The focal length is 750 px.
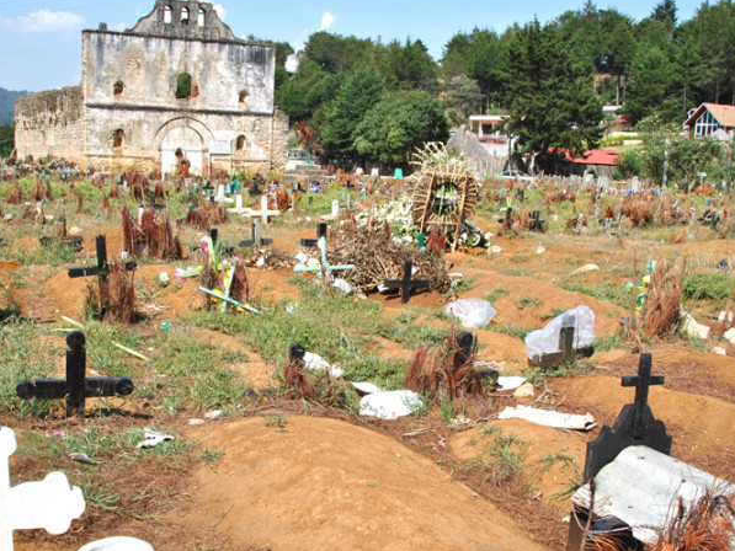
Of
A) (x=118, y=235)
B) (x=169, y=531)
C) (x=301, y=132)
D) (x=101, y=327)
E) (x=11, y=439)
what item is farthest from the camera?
(x=301, y=132)

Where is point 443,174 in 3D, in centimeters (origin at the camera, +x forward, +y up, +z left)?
(1538, 205, -154)

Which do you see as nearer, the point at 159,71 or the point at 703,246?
the point at 703,246

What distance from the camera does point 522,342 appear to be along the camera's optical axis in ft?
28.5

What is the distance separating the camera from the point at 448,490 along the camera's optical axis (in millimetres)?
4608

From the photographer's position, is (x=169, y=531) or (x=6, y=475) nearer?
(x=6, y=475)

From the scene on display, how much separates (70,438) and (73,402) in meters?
0.56

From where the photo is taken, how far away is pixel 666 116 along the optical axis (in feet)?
203

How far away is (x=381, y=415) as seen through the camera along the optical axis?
604 centimetres

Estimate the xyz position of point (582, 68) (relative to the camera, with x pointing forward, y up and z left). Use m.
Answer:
(53.28, 14.35, -14.94)

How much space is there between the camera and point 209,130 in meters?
35.9

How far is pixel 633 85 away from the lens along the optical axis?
6747cm

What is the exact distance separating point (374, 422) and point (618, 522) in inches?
140

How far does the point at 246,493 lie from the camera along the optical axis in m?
4.19

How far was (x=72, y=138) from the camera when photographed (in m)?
35.0

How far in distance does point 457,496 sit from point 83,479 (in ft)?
7.19

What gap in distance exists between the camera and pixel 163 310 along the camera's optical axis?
942 centimetres

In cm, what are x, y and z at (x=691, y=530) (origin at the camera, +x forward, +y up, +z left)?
(213, -73, -92)

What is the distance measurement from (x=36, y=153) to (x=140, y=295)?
33.0 metres

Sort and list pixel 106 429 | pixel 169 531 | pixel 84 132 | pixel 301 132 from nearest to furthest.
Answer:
pixel 169 531, pixel 106 429, pixel 84 132, pixel 301 132

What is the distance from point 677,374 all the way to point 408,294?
452cm

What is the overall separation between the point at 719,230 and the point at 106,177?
2061 cm

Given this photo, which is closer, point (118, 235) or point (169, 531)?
point (169, 531)
